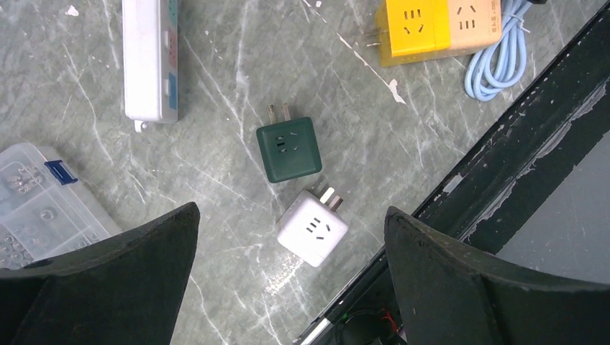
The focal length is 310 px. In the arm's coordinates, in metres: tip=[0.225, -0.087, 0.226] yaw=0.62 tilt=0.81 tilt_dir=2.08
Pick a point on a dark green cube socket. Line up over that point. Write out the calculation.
Dark green cube socket: pixel (286, 138)
Spot straight below the gripper: (281, 178)
Offset right in the image ≈ 0.005 m
Offset up in the image ≈ 0.040 m
Image right, in the arm's axes = (cos(yaw), sin(yaw)) = (cos(0.62), sin(0.62)) = (0.814, 0.581)
Image up, in the arm's axes = (-sin(yaw), cos(yaw)) = (-0.581, 0.814)
Move = offset right × image right + offset up × image up = 0.005 × (0.814, 0.581) + 0.040 × (-0.581, 0.814) = (-0.019, 0.035) m
Target = tip + move = (0.225, -0.087) + (-0.019, 0.035) = (0.206, -0.052) m
Distance to move = √((-0.019)² + 0.035²) = 0.040 m
Lined up before the move (within 0.02 m)? 0.040 ≥ 0.02, so no
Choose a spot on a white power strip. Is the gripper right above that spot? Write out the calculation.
White power strip: pixel (149, 14)
Spot straight below the gripper: (281, 178)
Offset right in the image ≈ -0.112 m
Offset up in the image ≈ 0.141 m
Image right, in the arm's axes = (cos(yaw), sin(yaw)) = (cos(0.62), sin(0.62)) = (0.814, 0.581)
Image up, in the arm's axes = (-sin(yaw), cos(yaw)) = (-0.581, 0.814)
Move = offset right × image right + offset up × image up = -0.112 × (0.814, 0.581) + 0.141 × (-0.581, 0.814) = (-0.173, 0.050) m
Target = tip + move = (0.225, -0.087) + (-0.173, 0.050) = (0.052, -0.037) m
Distance to move = √((-0.173)² + 0.050²) = 0.180 m
Lined up (within 0.02 m)? 0.180 ≥ 0.02, so no
